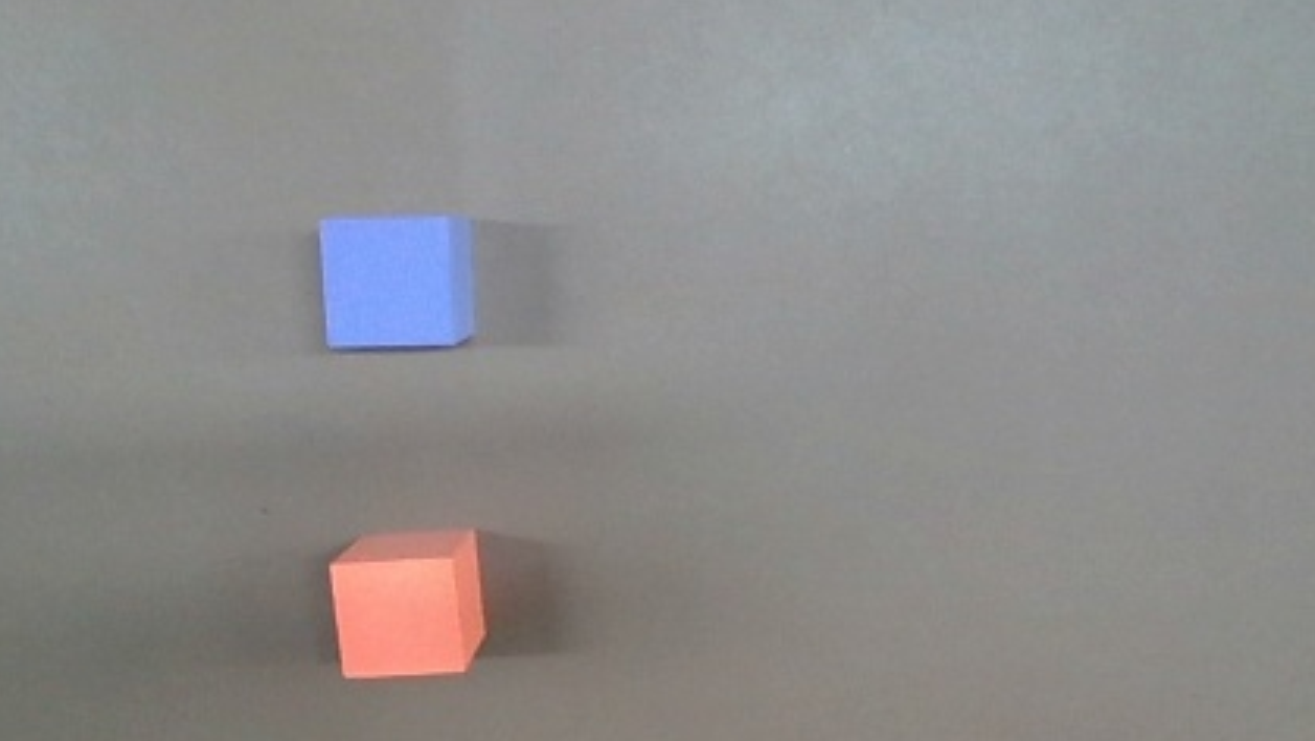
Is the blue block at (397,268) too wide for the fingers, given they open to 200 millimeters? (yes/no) no
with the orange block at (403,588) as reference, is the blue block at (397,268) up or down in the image up
